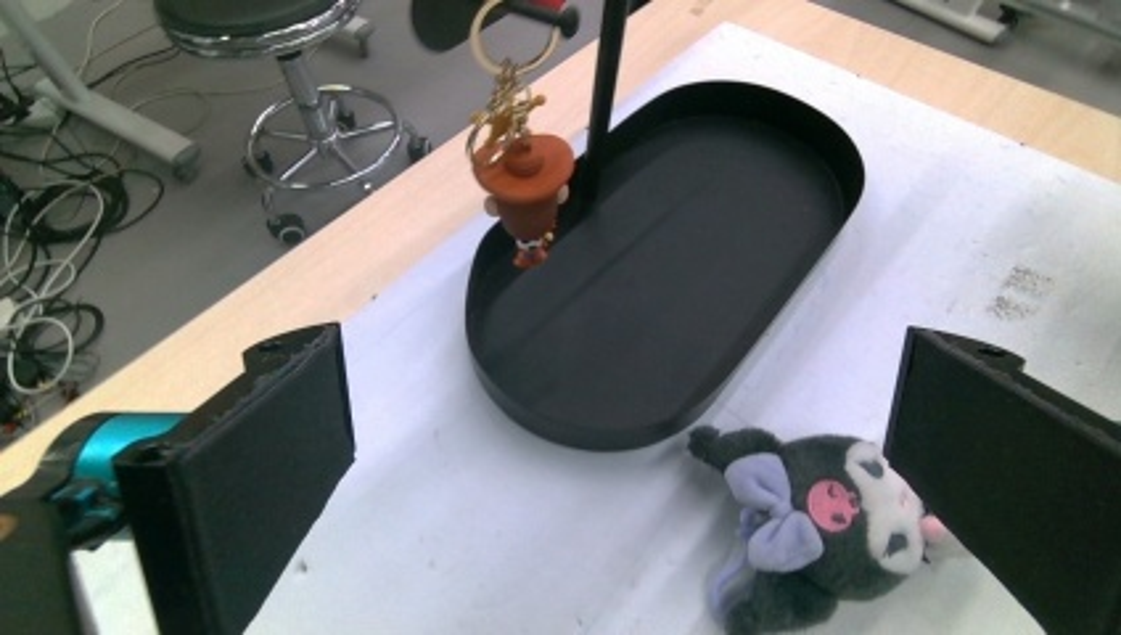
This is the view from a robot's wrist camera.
width (the black oval tray seen at (x=612, y=334)): 6in
